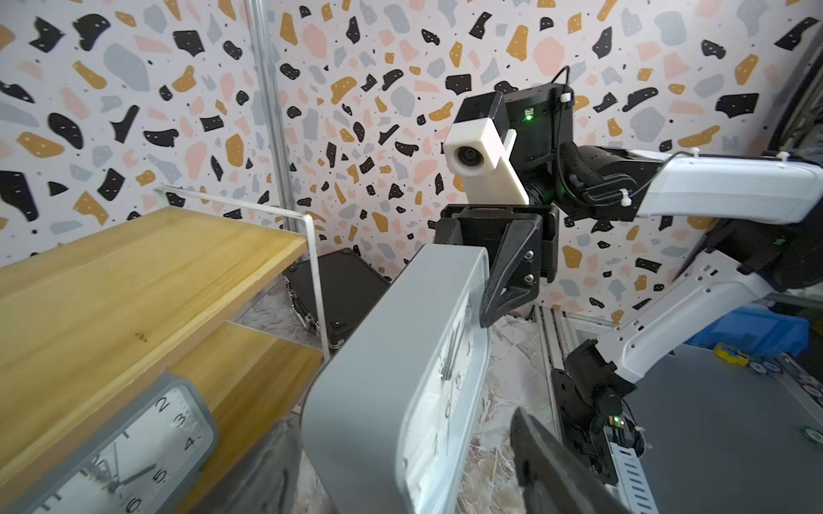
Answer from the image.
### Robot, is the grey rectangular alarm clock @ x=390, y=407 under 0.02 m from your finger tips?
yes

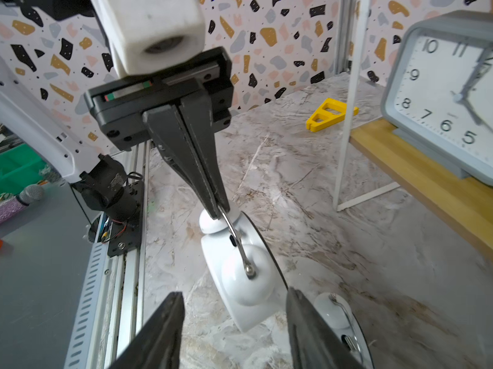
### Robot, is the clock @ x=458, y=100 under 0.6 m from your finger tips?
yes

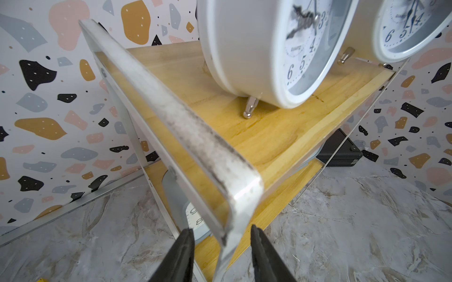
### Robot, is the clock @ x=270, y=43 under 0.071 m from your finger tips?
no

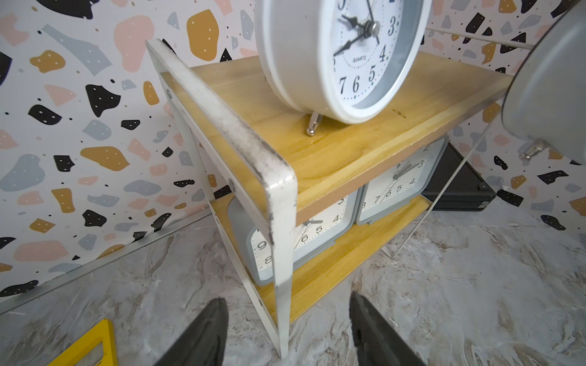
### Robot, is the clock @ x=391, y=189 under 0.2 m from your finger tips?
no

